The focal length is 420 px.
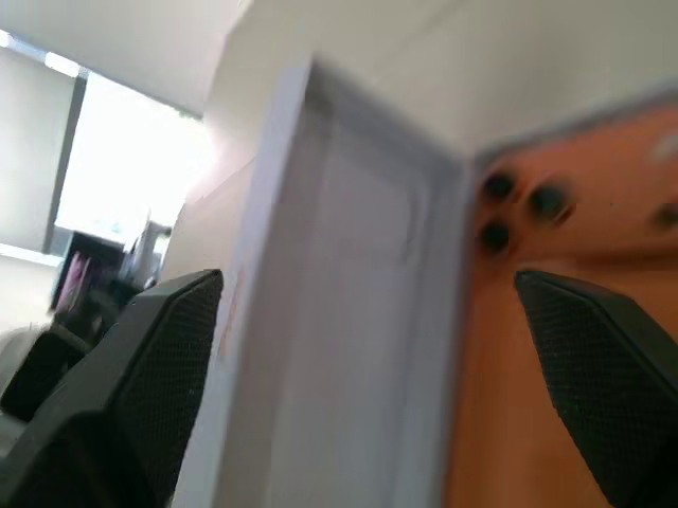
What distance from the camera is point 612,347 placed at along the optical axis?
6.6cm

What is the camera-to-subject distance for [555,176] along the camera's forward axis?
0.136 meters

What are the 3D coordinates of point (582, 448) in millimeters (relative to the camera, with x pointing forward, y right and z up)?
(76, 46, -36)

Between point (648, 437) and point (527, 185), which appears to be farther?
point (527, 185)

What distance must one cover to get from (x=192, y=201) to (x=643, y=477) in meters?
0.700

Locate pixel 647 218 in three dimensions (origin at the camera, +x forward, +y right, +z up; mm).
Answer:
(112, 85, 10)

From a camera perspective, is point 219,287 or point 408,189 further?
point 408,189

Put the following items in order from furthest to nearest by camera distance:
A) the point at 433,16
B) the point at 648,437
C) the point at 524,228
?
1. the point at 433,16
2. the point at 524,228
3. the point at 648,437

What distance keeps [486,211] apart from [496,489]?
93 millimetres

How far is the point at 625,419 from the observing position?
64mm

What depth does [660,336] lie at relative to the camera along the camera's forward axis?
6.7 cm

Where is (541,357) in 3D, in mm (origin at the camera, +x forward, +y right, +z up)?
(92, 46, -23)

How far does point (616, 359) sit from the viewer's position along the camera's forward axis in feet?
0.216

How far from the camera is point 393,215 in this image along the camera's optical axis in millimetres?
180

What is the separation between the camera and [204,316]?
0.089 m

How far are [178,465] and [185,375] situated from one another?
0.051 ft

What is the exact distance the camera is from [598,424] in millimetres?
71

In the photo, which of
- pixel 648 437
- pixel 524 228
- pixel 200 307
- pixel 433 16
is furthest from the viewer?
pixel 433 16

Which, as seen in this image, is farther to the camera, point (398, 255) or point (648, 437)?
point (398, 255)

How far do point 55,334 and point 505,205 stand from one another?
0.677ft

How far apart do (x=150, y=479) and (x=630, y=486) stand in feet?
0.244

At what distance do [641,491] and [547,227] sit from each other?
0.087 meters

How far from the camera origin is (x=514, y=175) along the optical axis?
0.491ft
